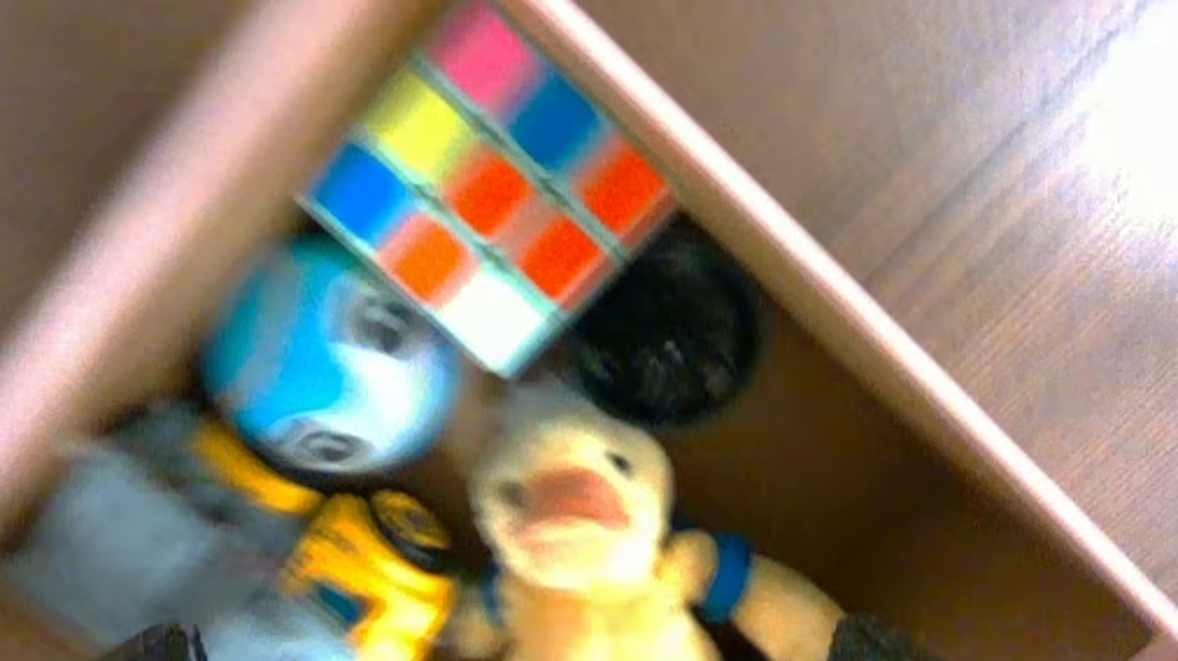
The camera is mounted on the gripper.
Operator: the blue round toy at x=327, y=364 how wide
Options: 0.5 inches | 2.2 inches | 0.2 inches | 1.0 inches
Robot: 2.2 inches
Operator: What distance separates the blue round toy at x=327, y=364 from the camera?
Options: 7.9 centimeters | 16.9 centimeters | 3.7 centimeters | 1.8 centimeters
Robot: 16.9 centimeters
